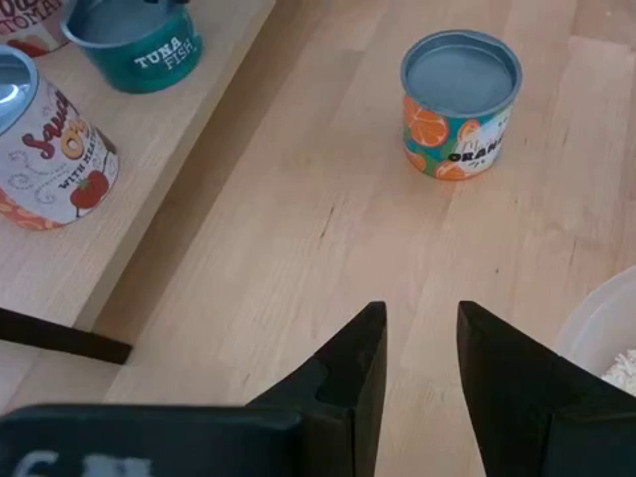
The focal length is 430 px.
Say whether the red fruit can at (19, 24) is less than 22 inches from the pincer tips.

Yep.

